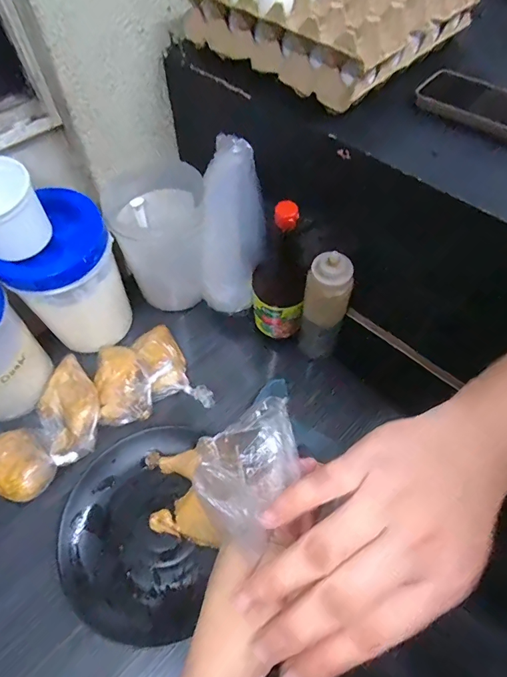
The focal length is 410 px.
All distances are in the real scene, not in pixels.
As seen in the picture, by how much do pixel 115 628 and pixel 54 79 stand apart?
2.294 ft

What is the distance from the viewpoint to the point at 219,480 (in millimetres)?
227

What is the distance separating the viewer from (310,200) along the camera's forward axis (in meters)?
0.573

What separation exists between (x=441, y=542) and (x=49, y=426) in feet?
1.996

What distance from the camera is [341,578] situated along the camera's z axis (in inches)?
6.96

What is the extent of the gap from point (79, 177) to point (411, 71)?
51.0cm

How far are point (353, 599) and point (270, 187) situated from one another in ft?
1.829

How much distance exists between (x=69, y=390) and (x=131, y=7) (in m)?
0.549

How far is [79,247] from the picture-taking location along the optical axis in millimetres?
575

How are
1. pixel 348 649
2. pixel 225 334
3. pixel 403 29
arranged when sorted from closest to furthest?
pixel 348 649
pixel 403 29
pixel 225 334

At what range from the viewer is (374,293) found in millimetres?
599

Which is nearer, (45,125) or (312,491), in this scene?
(312,491)

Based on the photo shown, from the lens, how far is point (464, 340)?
1.840 feet

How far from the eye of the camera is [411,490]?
192 mm

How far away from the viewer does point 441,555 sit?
0.179 m

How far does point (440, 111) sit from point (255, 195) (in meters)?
0.246

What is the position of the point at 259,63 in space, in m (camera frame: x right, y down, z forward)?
(0.009, -0.383, 0.569)

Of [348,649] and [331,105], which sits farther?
[331,105]

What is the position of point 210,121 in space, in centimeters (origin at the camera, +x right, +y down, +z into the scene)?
(-6.5, -32.7, 61.5)

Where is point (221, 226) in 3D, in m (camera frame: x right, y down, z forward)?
(-0.047, -0.167, 0.612)

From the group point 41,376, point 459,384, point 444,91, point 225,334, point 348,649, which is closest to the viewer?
point 348,649

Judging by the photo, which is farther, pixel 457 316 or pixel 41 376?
pixel 41 376

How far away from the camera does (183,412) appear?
694 millimetres
